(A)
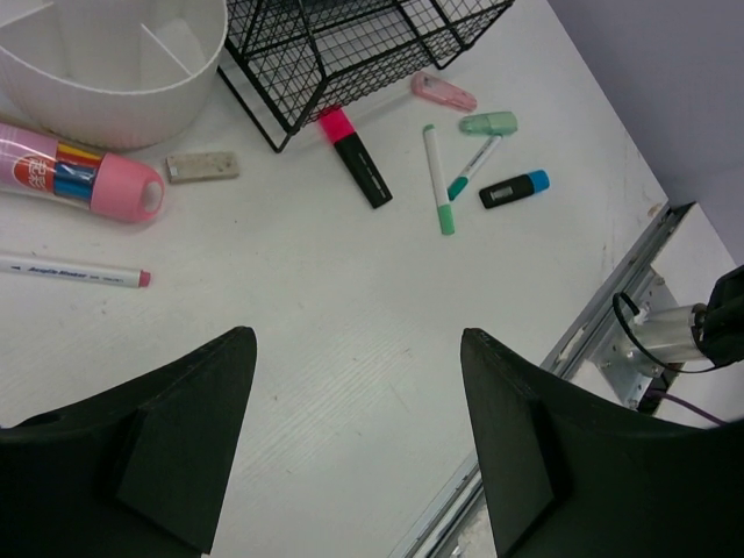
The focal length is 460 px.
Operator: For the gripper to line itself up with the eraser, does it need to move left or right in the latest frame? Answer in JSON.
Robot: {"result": "left"}
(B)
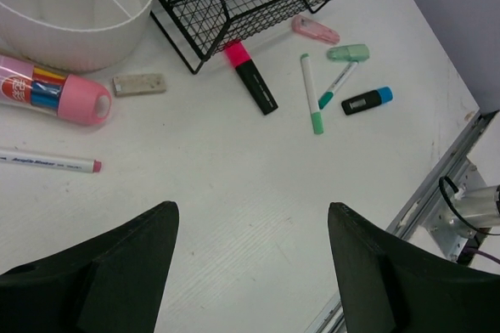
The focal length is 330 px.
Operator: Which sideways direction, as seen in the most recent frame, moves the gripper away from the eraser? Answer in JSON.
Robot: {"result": "right"}
